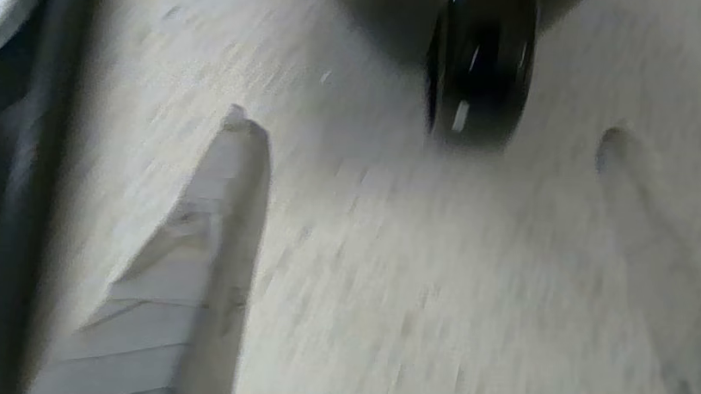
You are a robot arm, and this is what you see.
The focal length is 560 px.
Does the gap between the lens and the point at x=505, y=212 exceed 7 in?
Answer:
no
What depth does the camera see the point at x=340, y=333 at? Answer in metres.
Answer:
0.136 m or so.
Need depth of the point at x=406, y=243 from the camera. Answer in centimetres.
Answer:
14.1 cm from the camera.
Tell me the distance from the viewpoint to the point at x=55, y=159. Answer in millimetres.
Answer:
The depth is 148 mm.
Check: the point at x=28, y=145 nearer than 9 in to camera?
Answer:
yes
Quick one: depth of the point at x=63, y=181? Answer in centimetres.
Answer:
It's roughly 14.8 cm from the lens.
